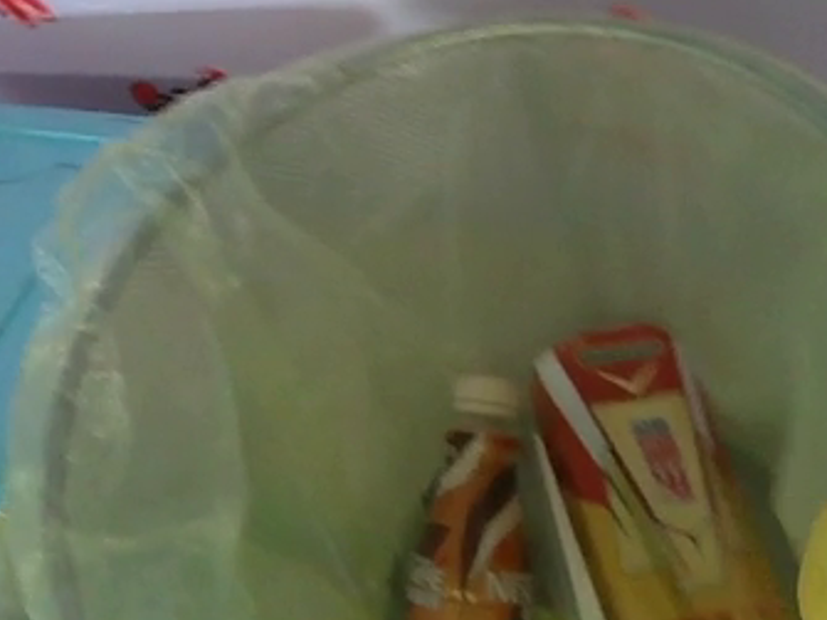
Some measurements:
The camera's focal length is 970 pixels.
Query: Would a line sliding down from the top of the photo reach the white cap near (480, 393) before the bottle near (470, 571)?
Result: Yes.
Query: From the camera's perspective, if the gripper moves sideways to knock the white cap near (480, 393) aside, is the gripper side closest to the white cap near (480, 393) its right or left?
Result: Right.
